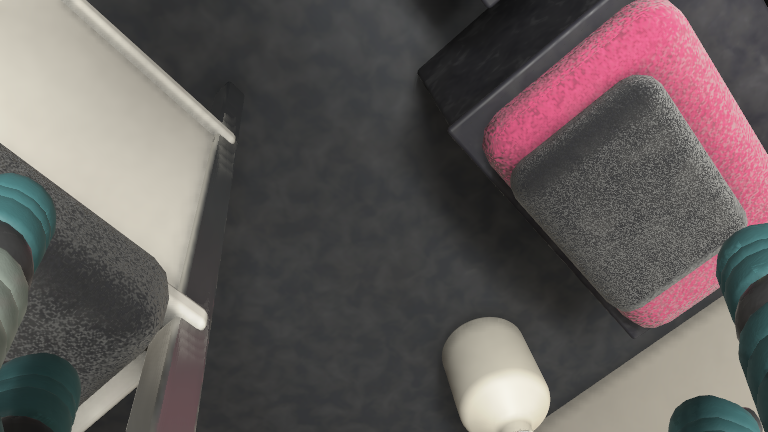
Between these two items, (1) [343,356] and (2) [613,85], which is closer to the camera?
(2) [613,85]

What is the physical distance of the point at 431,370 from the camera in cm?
144.5

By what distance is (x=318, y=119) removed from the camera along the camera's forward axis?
3.738 ft

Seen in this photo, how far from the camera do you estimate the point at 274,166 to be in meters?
1.170

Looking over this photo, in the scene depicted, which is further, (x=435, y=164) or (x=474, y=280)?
(x=474, y=280)

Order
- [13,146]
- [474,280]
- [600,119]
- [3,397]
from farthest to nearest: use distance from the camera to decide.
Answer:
1. [474,280]
2. [600,119]
3. [13,146]
4. [3,397]

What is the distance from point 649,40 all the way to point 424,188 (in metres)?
0.521

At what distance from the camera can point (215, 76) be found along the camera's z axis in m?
1.081

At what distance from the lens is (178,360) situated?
1.637 feet

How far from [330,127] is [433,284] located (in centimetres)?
39.4

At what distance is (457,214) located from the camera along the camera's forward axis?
4.156 feet

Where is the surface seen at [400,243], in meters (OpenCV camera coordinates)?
(0.032, 0.053, 1.280)

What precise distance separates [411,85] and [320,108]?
0.159 m

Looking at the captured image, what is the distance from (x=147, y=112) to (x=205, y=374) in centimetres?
75.1

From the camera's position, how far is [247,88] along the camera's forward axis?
1.097m

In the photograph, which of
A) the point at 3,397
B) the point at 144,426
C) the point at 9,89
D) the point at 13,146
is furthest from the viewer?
the point at 9,89

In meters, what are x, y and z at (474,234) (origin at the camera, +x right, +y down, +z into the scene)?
(0.175, 0.036, 1.293)

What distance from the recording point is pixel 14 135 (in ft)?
1.757

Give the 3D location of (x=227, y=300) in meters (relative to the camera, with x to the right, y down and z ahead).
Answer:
(-0.301, 0.163, 1.289)

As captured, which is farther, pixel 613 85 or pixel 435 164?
pixel 435 164

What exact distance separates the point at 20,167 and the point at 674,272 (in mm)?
789

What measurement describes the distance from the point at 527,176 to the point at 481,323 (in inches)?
24.21

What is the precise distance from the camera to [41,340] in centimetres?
42.4
